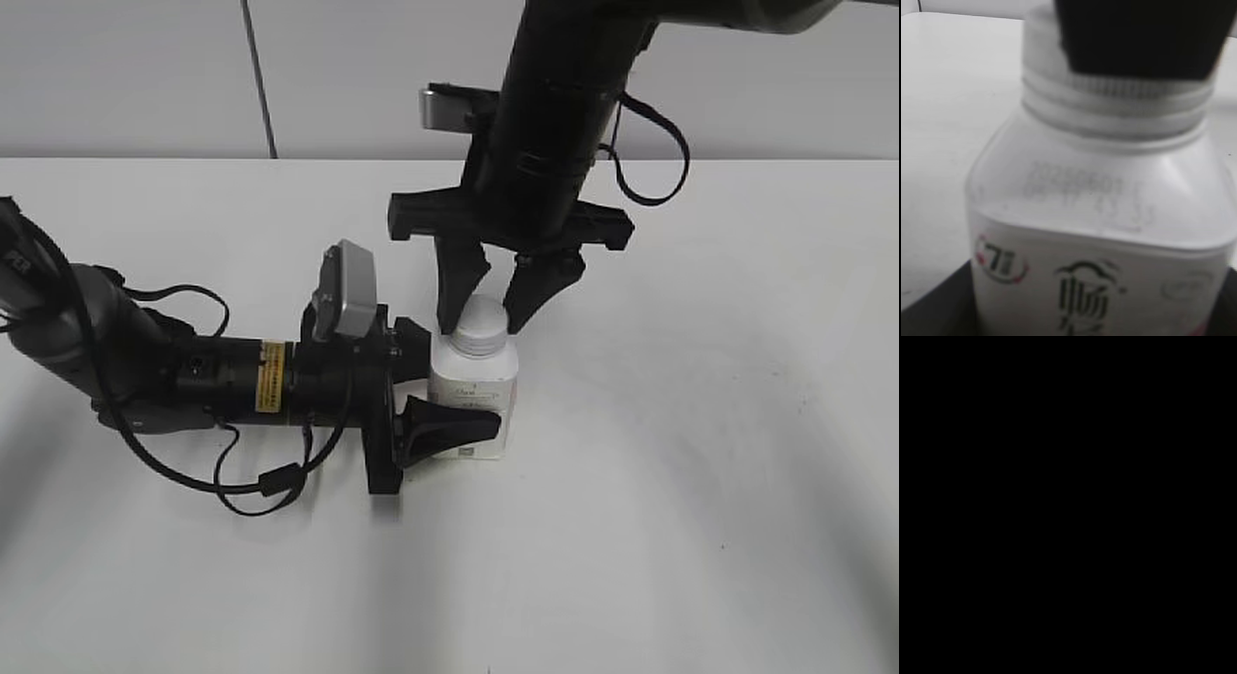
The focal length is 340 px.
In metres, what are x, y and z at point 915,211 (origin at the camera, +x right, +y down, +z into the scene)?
(-0.075, 0.022, 0.176)

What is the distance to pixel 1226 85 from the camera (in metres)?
0.34

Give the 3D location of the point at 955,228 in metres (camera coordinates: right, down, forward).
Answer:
(-0.054, 0.029, 0.170)

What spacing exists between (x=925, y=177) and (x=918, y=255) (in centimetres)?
5.8

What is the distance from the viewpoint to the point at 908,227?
168 millimetres

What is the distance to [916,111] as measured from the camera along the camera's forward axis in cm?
26.1

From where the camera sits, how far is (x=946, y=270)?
0.15 m

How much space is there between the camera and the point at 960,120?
0.25 m

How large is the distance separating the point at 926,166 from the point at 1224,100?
25.0 cm

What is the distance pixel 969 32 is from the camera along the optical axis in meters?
0.43

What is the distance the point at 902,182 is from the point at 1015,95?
5.14 inches

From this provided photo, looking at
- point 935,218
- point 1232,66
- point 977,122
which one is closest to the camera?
point 935,218

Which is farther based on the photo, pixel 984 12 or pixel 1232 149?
pixel 984 12

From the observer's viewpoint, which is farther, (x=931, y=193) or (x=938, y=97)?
(x=938, y=97)

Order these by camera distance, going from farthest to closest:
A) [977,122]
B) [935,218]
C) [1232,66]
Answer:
[1232,66] → [977,122] → [935,218]

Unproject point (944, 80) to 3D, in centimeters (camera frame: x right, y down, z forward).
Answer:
(-11.0, -7.8, 31.1)

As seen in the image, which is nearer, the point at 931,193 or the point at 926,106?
the point at 931,193

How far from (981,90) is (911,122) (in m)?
0.07

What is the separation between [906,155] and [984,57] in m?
0.18

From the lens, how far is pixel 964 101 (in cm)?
28.0

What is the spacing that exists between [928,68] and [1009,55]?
0.09 metres

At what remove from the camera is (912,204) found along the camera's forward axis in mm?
181

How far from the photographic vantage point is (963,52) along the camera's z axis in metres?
0.37
